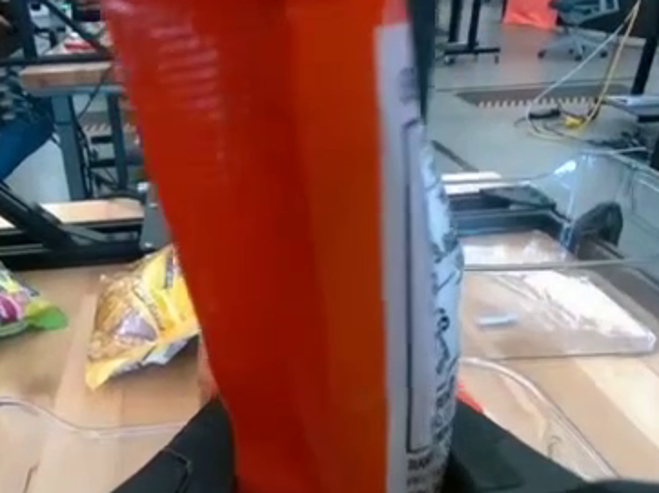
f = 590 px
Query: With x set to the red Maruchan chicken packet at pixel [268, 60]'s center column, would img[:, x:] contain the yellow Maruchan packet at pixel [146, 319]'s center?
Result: no
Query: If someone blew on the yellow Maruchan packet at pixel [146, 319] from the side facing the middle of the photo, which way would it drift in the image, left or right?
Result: left
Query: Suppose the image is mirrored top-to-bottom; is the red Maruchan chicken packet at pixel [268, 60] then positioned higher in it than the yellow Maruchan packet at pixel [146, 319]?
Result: no
